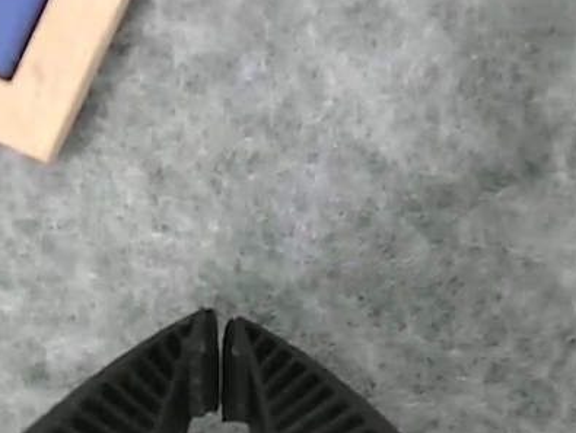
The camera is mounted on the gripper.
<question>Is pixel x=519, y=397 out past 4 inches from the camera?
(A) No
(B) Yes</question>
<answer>B</answer>
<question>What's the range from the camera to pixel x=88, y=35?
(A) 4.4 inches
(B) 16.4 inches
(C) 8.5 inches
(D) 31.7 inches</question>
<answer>A</answer>
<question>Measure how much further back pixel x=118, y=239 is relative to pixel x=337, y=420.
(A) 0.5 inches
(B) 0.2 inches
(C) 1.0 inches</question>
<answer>C</answer>
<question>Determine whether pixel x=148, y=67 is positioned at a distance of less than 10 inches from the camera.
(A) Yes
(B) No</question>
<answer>A</answer>
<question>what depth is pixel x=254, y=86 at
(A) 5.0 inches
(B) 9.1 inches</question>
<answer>A</answer>
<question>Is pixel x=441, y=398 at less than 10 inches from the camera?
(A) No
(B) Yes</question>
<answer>B</answer>
